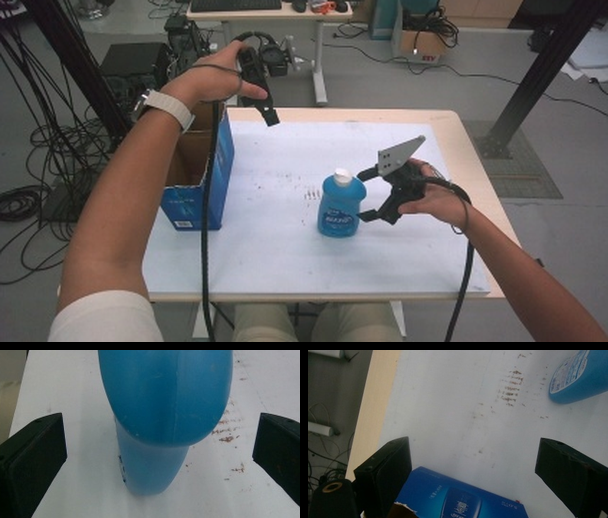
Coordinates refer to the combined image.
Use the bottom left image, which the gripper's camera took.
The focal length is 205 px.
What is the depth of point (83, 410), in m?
0.242
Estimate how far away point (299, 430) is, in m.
0.075
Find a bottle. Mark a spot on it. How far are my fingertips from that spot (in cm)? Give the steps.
Where the fingertips would meet: pixel (155, 424), depth ≈ 11.2 cm
Bottle: pixel (164, 372), depth ≈ 6.3 cm
Ahead = object depth - fingertip depth = 6.3 - 11.2 = -4.9 cm
Right of the fingertips ≈ -0.1 cm
Down from the fingertips ≈ -2.0 cm
Straight-line distance = sqrt(ahead^2 + right^2 + down^2) = sqrt((-4.9)^2 + (-0.1)^2 + (-2.0)^2) = 5.3 cm
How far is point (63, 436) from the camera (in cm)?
9.3
